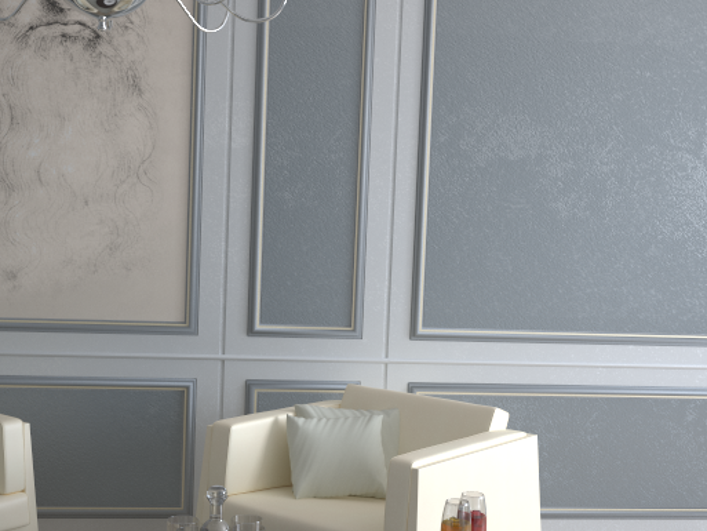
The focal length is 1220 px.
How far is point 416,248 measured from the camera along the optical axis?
14.4 feet

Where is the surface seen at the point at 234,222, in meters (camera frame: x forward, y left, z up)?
(4.31, 0.42, 0.15)

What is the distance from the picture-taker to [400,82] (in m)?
4.35

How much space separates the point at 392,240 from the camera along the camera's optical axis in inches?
173

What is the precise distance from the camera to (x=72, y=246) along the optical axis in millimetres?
4237

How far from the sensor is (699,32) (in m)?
4.49

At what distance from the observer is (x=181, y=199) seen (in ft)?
14.0

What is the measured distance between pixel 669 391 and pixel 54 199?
234 cm

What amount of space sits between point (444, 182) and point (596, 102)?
0.63 meters

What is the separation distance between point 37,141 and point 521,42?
5.70ft

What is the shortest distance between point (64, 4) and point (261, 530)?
6.78ft

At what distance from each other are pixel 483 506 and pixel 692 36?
2281 millimetres

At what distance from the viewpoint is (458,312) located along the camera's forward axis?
4441 mm

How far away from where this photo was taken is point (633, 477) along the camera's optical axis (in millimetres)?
4579

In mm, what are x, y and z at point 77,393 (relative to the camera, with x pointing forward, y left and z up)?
(4275, 966, -450)

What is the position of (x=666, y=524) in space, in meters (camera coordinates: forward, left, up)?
(4.61, -1.19, -0.98)

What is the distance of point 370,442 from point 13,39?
1820 millimetres

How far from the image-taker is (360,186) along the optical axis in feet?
14.3
